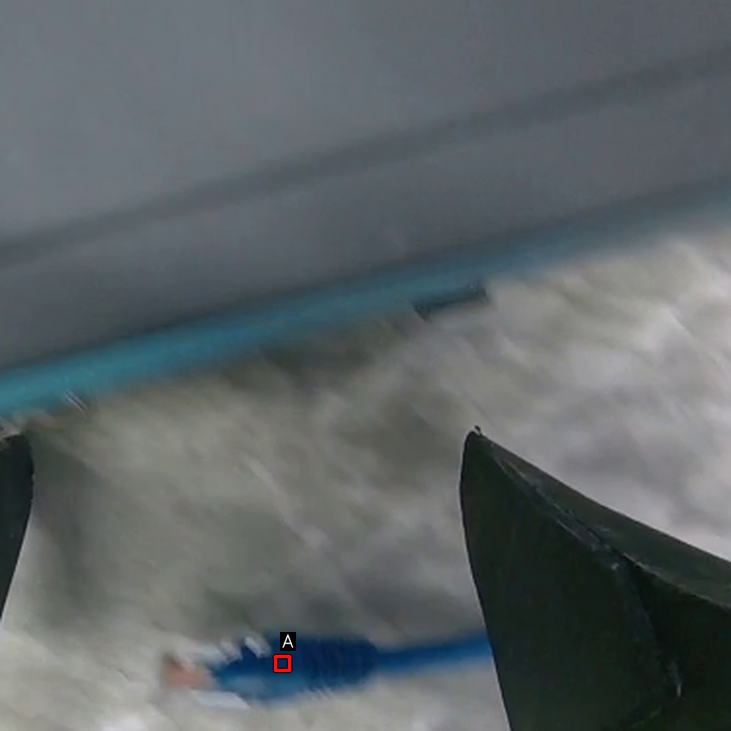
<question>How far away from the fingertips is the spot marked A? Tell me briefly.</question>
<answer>Approximately 0.049m.</answer>
